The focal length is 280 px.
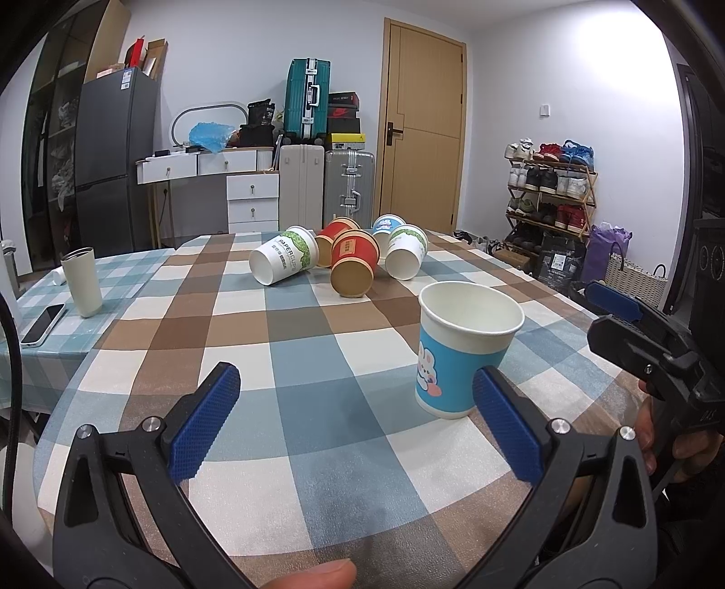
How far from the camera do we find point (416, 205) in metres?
2.60

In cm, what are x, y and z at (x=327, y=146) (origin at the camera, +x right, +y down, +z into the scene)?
(-19.6, -97.8, 179.5)

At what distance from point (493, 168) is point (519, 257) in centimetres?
107.8

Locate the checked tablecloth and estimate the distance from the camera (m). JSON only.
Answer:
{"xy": [298, 362], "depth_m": 0.234}

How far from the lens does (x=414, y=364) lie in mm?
240

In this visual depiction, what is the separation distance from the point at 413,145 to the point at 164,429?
2726mm

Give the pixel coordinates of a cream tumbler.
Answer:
(82, 281)

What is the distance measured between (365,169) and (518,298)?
1641 mm

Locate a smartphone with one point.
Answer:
[43,324]

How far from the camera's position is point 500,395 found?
0.266ft

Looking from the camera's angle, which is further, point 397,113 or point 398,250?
point 397,113

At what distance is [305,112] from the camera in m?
1.58

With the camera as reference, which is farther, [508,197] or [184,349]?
[508,197]

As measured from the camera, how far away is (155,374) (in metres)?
0.19

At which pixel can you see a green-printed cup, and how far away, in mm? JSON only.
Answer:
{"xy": [282, 260], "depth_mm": 366}

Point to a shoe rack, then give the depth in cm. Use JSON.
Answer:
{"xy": [550, 190], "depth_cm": 142.7}

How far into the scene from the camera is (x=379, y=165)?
91.69 inches

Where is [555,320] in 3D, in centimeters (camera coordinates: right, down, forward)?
(28.6, 5.2, 32.1)

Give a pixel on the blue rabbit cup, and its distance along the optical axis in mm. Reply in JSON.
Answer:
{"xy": [462, 349], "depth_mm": 149}

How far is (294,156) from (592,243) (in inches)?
77.06

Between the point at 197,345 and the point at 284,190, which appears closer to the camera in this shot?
the point at 197,345

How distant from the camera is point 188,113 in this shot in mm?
1559

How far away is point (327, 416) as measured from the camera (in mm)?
181
